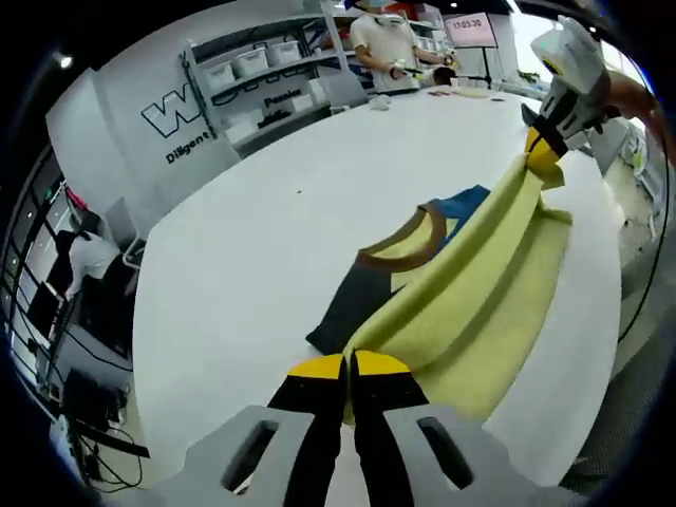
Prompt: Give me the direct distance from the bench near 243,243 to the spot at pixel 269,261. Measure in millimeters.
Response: approx 91 mm

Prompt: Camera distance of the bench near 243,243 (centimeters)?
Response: Depth: 37.1 cm.

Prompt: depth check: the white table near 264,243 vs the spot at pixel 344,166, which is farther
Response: I'd go with the spot at pixel 344,166.

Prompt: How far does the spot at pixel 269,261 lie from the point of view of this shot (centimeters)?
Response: It's roughly 31.8 cm from the lens.

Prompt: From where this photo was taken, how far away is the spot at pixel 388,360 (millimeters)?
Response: 94 mm, roughly.

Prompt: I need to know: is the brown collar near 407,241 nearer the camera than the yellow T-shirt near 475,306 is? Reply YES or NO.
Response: NO

